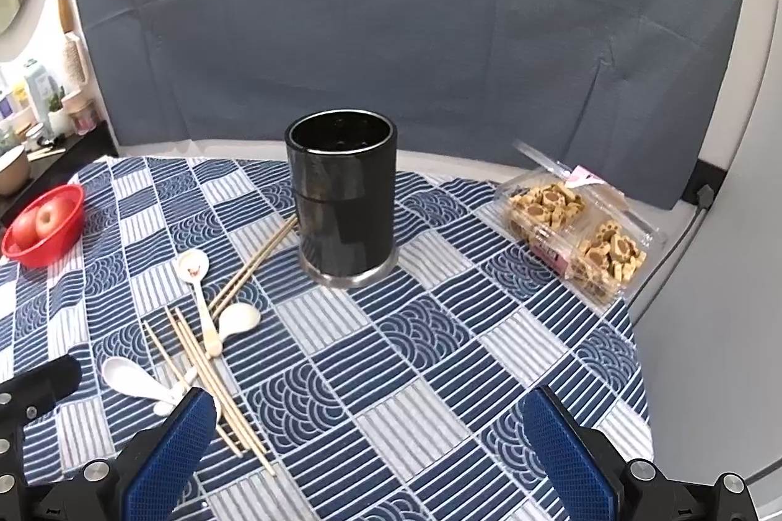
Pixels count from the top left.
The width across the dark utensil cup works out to 0.094 m.
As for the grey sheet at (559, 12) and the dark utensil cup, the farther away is the grey sheet.
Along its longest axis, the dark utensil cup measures 0.192 m.
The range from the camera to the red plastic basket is 0.420 m.
